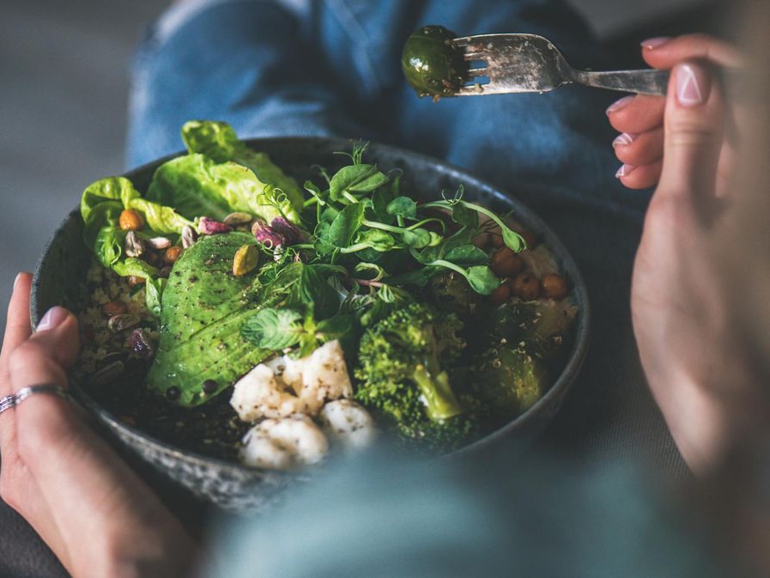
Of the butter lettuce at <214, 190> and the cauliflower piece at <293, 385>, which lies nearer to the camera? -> cauliflower piece
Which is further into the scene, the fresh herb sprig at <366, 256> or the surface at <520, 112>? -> surface at <520, 112>
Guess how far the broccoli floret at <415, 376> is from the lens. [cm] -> 34.2
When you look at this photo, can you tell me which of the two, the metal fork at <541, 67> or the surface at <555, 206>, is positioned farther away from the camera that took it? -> surface at <555, 206>
